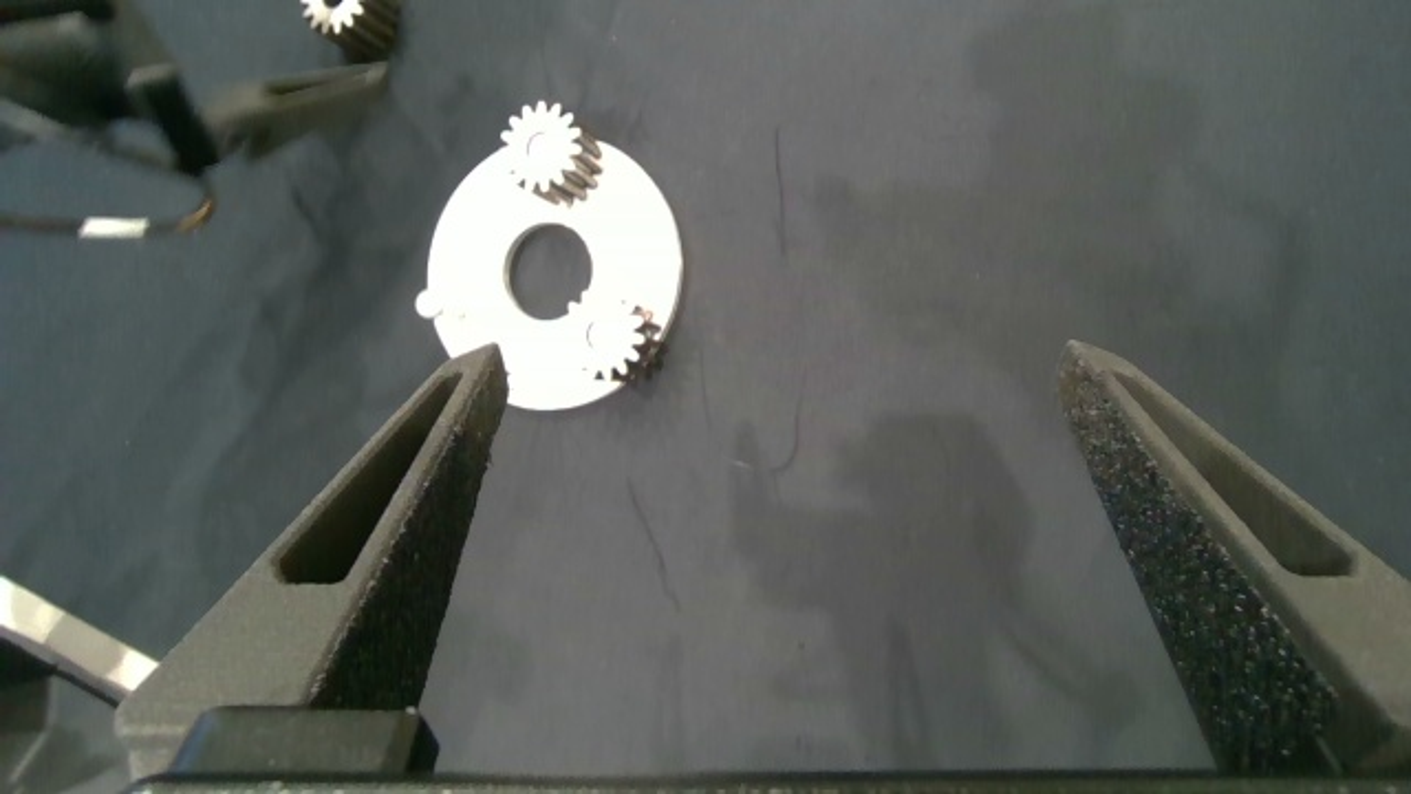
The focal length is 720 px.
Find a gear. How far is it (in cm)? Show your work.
Location: (556, 153)
Endpoints: (518, 116), (585, 197)
Apparent size = √((585 − 518)² + (197 − 116)²) = 105 px
True size ≈ 4.7 cm
Depth = focal length × true size ÷ apparent size = 720 × 4.7 ÷ 105 = 32.2 cm
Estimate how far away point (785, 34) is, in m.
0.337
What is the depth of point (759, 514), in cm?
33.9
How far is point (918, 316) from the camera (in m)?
0.321
